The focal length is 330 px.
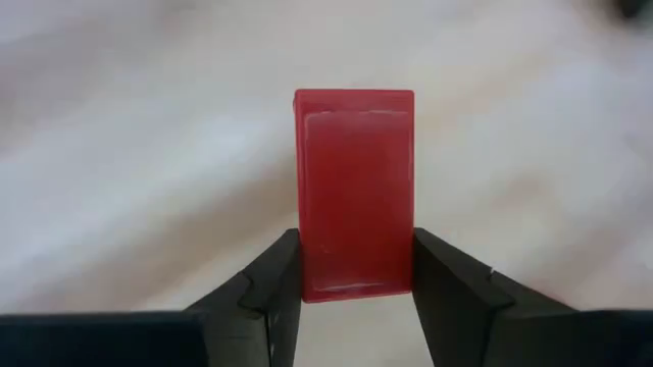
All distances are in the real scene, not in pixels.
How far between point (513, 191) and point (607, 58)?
4.29 inches

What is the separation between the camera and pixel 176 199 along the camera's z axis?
155mm

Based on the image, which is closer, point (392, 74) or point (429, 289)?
point (429, 289)

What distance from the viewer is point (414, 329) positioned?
6.92 inches

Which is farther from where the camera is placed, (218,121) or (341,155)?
(218,121)

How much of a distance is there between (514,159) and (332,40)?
0.406 ft

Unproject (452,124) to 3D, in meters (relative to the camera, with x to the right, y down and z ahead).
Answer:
(0.069, -0.035, 0.183)

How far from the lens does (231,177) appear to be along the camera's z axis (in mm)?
160

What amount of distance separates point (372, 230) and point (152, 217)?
11.0 centimetres

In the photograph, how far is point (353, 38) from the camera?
0.571ft

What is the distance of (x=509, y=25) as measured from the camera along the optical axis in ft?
0.632

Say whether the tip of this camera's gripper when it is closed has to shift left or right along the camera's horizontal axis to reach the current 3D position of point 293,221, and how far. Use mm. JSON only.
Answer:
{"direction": "left", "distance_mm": 28}

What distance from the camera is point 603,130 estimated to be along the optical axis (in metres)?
0.203

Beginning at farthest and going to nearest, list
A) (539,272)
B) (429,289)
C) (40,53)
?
1. (539,272)
2. (40,53)
3. (429,289)

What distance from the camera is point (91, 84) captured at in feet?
0.490

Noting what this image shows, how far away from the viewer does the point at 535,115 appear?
194 millimetres

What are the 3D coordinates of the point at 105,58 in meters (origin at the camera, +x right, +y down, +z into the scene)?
(-0.103, -0.059, 0.151)

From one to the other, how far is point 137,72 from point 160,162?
0.043 meters

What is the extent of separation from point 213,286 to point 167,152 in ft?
0.221

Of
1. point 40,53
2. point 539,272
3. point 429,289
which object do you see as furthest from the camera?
point 539,272

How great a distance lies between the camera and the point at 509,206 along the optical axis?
0.620 ft

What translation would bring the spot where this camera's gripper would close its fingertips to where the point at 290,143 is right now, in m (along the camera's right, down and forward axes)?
(-0.029, -0.041, 0.057)

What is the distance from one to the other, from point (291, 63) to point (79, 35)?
97mm

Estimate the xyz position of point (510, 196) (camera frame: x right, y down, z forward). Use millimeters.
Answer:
(105, 5, 189)

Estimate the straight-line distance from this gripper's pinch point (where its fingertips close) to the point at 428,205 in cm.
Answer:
8.3

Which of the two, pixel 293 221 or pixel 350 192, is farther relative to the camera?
pixel 293 221

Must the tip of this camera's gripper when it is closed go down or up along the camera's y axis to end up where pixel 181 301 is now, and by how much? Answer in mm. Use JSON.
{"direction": "down", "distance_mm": 35}
